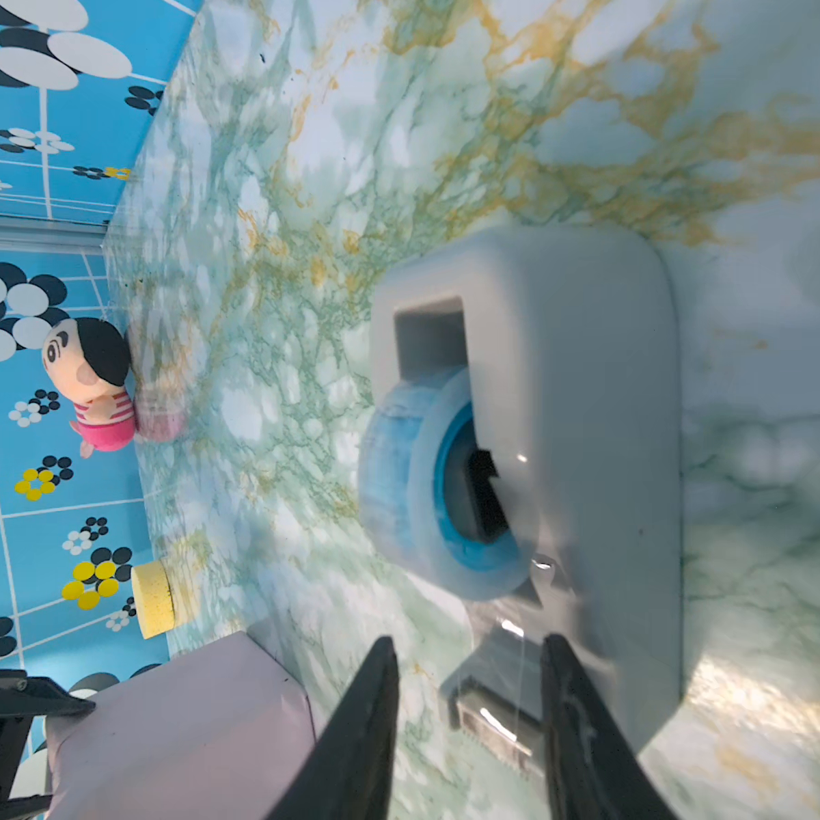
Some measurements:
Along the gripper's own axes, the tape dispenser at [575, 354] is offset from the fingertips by 0.021 meters to the right, 0.058 meters up and 0.015 meters forward.
